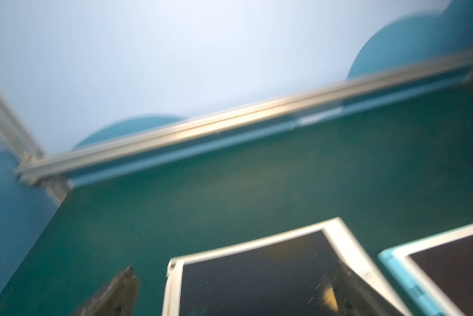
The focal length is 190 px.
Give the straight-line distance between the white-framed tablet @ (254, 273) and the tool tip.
Straight-line range from the fingertips to the white-framed tablet @ (254, 273): 174 mm.
